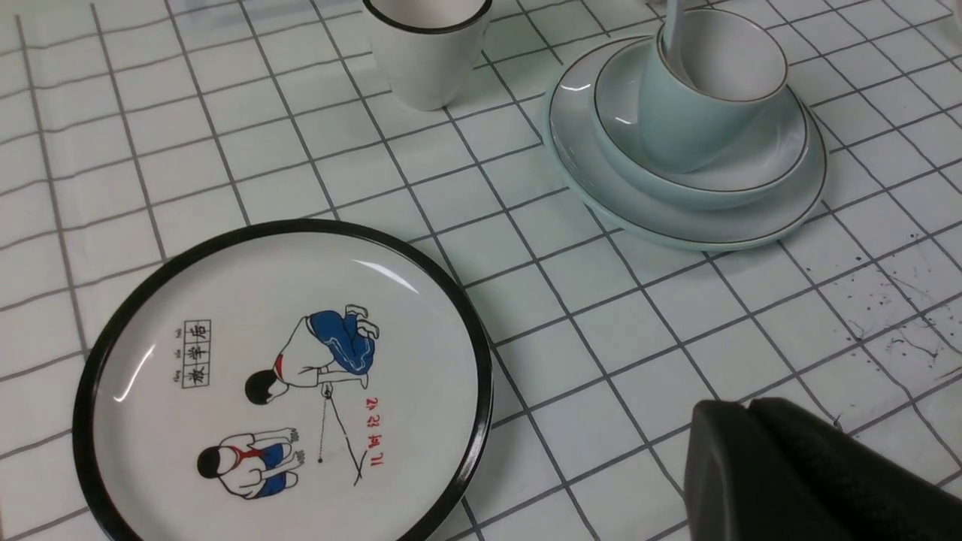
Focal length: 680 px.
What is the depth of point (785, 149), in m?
0.40
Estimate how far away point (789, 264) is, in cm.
40.4
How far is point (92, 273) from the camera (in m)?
0.36
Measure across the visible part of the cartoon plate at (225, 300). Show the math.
True size ~ 18.8 cm
Edge pixels: (80, 379), (491, 379)
Size in pixels = 491 - 80 = 411 px
